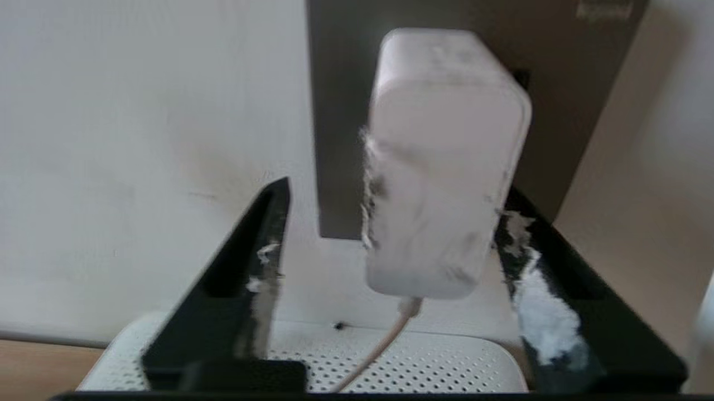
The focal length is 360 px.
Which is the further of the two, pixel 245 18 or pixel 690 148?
pixel 690 148

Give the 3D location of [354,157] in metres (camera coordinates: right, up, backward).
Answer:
(-0.001, 0.021, -0.158)

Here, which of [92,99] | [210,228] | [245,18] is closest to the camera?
[245,18]

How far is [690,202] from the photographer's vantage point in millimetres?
175

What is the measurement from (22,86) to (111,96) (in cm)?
3.8

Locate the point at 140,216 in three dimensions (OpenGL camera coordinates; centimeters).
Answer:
(-11.4, -0.6, -19.0)

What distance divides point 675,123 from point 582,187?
0.144 ft

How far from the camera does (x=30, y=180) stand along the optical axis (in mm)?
179

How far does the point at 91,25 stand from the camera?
0.458ft

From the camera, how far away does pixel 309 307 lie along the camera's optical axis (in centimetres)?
21.7

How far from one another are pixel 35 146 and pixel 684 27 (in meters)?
0.28

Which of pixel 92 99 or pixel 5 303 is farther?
pixel 5 303

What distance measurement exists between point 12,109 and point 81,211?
56 millimetres

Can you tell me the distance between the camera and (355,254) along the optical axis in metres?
0.20

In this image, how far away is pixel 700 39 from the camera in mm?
134

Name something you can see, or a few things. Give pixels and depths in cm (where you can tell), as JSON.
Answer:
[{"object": "dark grey wall socket", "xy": [341, 111], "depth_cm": 14.8}, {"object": "white adapter", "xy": [440, 161]}, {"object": "perforated white router", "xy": [435, 362]}]

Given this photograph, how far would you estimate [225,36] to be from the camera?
0.438 ft

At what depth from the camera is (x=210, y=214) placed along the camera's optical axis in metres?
0.18
